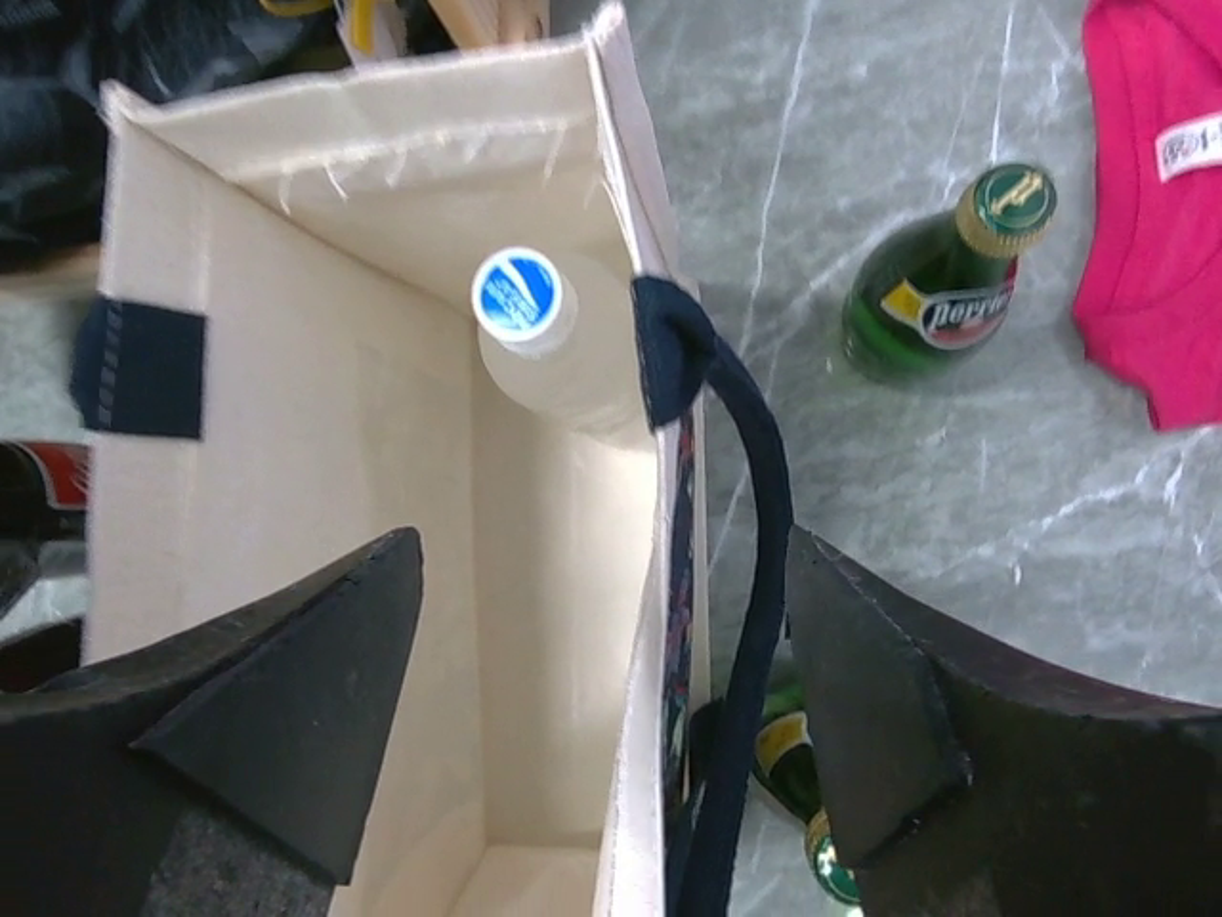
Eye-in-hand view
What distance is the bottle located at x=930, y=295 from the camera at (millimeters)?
294 millimeters
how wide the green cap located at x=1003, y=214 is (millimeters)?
27 millimeters
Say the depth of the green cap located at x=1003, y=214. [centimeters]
24 centimeters
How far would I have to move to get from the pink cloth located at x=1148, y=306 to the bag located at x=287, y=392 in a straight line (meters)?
0.41 meters
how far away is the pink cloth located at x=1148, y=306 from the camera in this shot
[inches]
15 inches
